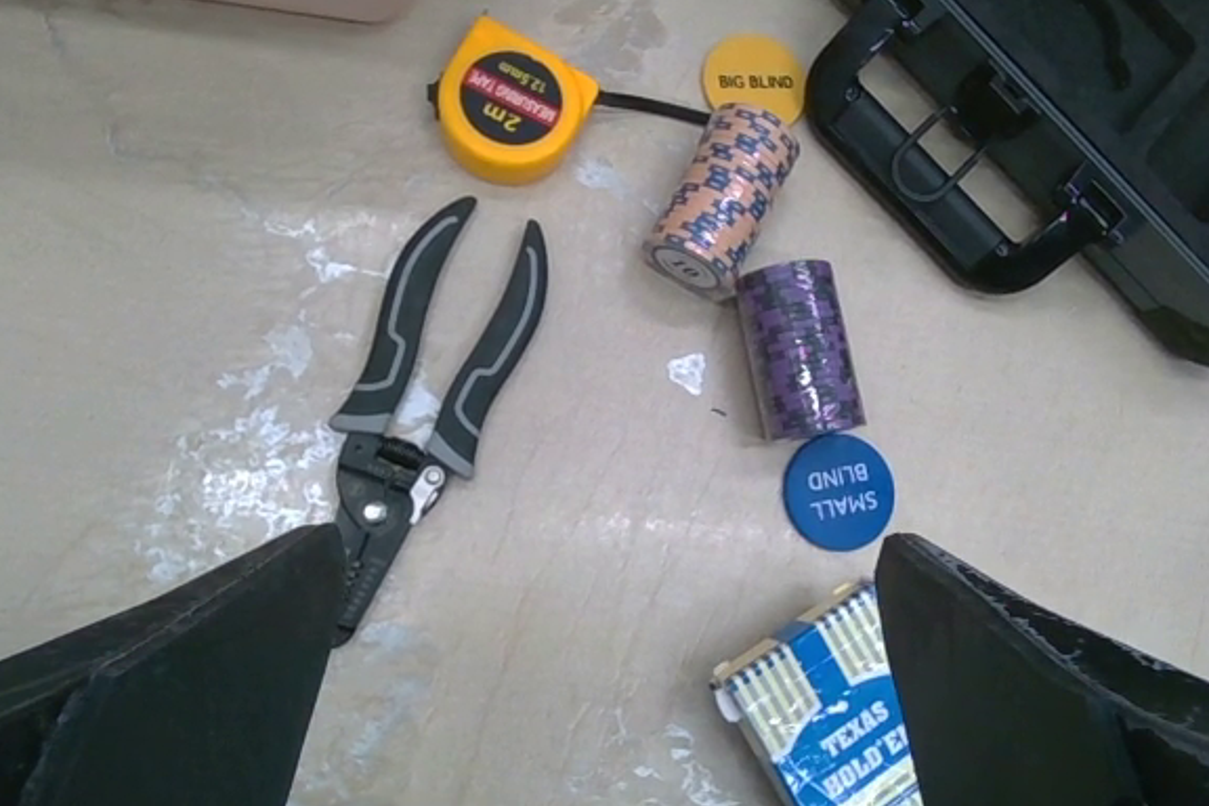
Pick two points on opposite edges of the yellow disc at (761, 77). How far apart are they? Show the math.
Real size: about 4.7 cm
Endpoints: (704, 67), (805, 85)
Size in pixels = sqrt((805 - 704)^2 + (85 - 67)^2) = 103 px
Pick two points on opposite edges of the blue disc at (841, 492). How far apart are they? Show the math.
Real size: about 5.0 cm
Endpoints: (781, 492), (895, 492)
Size in pixels = 895 - 781 = 114 px
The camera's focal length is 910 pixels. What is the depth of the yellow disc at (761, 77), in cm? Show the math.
Distance from the camera = focal length * real size / size in pixels = 910 * 4.7 / 103 = 41.5 cm
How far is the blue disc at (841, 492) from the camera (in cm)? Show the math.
Distance from the camera = focal length * real size / size in pixels = 910 * 5.0 / 114 = 39.9 cm
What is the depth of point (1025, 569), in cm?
39.6
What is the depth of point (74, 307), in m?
0.328
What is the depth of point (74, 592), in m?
0.313
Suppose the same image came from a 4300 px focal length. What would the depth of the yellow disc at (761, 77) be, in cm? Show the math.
Distance from the camera = focal length * real size / size in pixels = 4300 * 4.7 / 103 = 196.2 cm
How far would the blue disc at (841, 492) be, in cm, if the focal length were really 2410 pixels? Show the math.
Distance from the camera = focal length * real size / size in pixels = 2410 * 5.0 / 114 = 105.7 cm
